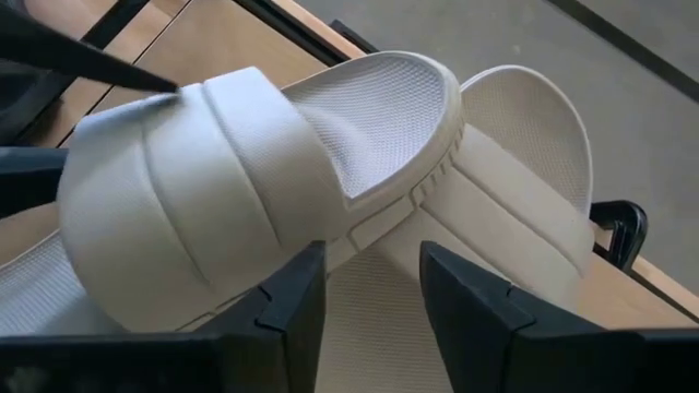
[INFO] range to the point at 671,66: 1312 millimetres
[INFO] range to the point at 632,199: 1200 millimetres
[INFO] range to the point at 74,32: 360 millimetres
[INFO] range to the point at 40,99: 332 millimetres
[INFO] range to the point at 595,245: 338 millimetres
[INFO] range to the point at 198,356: 34 millimetres
